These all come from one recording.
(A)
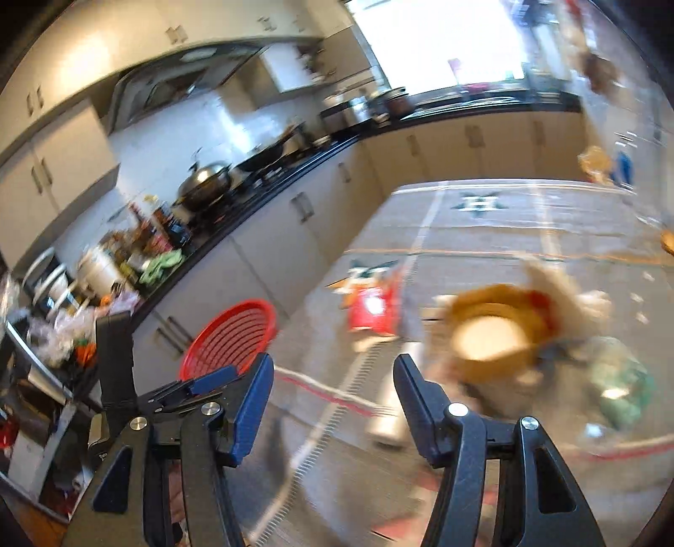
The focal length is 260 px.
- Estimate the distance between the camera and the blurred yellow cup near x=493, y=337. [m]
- 0.157 m
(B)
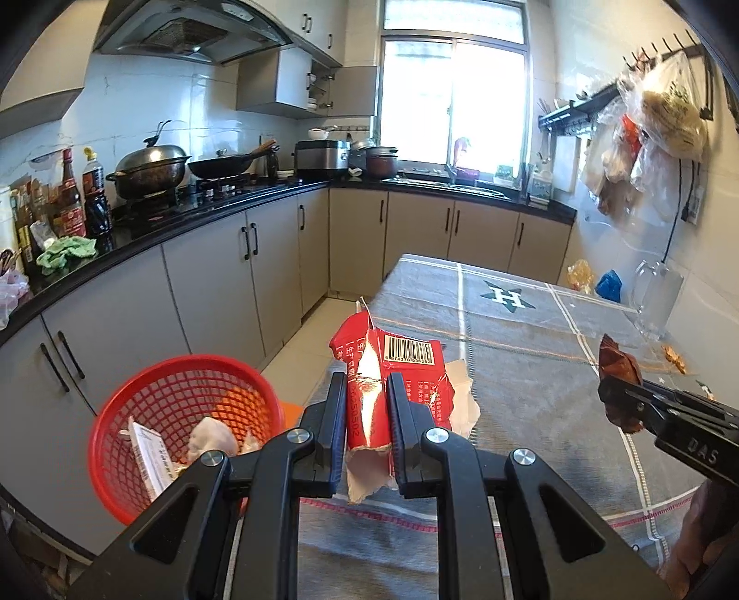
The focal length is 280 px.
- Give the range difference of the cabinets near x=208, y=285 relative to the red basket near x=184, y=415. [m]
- 0.537 m
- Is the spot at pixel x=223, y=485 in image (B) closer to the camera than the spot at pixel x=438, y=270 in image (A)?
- Yes
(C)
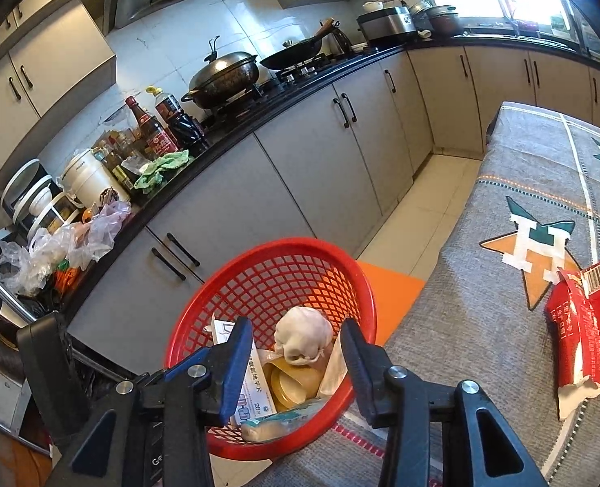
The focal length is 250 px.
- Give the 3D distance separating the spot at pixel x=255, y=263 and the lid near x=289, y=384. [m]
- 0.140 m
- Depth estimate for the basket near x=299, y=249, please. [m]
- 0.244 m
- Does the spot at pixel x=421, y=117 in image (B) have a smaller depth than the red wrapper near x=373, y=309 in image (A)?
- No
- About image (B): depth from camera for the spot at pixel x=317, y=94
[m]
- 1.677 m
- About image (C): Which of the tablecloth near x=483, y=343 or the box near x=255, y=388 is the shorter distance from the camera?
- The tablecloth
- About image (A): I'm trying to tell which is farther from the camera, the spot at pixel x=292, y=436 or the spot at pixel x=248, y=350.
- The spot at pixel x=248, y=350
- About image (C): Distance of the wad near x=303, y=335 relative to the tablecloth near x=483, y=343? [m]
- 0.158 m
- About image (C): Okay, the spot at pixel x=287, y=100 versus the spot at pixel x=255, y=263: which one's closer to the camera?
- The spot at pixel x=255, y=263
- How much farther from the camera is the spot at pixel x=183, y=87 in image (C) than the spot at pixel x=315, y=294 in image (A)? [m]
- 0.515 m
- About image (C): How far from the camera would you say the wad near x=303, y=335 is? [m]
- 0.224 m
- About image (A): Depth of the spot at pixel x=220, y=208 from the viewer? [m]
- 1.139 m
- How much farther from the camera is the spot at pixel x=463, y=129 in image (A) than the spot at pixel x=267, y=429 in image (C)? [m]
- 0.953 m
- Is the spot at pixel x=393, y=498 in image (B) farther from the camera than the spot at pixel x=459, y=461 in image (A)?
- Yes
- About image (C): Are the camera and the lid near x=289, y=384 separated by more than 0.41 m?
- No
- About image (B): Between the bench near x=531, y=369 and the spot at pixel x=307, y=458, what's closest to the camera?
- The spot at pixel x=307, y=458
